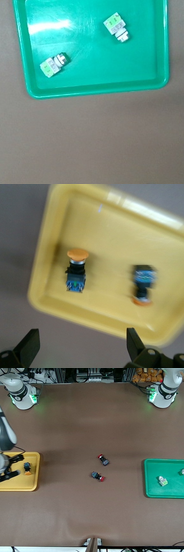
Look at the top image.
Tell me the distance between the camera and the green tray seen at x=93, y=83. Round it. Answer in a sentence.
Along the camera's viewing axis, the green tray seen at x=93, y=83 is 61 cm out.
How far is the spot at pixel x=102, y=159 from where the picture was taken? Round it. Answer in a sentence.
The z-distance from the camera to the spot at pixel x=102, y=159 is 65 cm.
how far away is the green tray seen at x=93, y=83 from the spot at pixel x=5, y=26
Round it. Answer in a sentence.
A string stretched from the spot at pixel x=5, y=26 to the green tray seen at x=93, y=83 would measure 25 cm.
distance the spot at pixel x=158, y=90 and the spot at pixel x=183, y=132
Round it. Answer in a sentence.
The spot at pixel x=158, y=90 and the spot at pixel x=183, y=132 are 13 cm apart.
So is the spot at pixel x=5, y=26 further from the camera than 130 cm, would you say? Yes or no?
no
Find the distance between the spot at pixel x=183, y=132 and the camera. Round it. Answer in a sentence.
The spot at pixel x=183, y=132 sits 63 cm from the camera.
